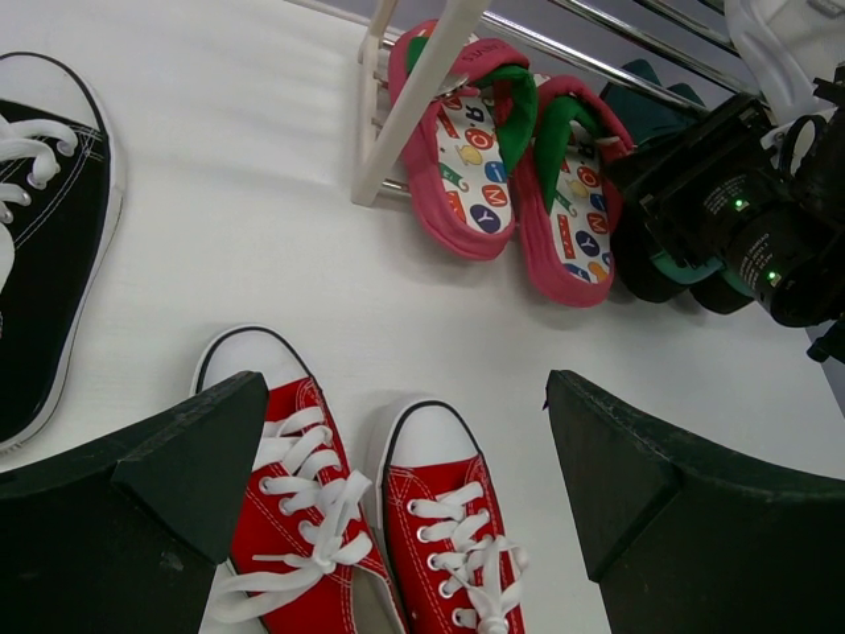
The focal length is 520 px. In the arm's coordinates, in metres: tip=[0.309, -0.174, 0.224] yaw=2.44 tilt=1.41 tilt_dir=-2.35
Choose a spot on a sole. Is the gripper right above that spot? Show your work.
Sole: at (13, 443)
Going straight down, the gripper lands at: (291, 482)
Offset right in the picture ≈ -0.136 m
Offset up in the picture ≈ 0.016 m
Picture right, in the arm's axes = (cos(yaw), sin(yaw)) = (cos(2.44), sin(2.44)) = (-0.764, 0.645)
Picture up, in the arm's axes = (-sin(yaw), cos(yaw)) = (-0.645, -0.764)
Move = offset right · picture right + offset up · picture up = -0.136 · (-0.764, 0.645) + 0.016 · (-0.645, -0.764) = (0.094, -0.100) m
Goal = tip + move = (0.309, -0.174) + (0.094, -0.100) = (0.403, -0.274) m
Length of the move = √(0.094² + (-0.100)²) = 0.137 m
Lined up (within 0.02 m)? 0.137 ≥ 0.02, so no
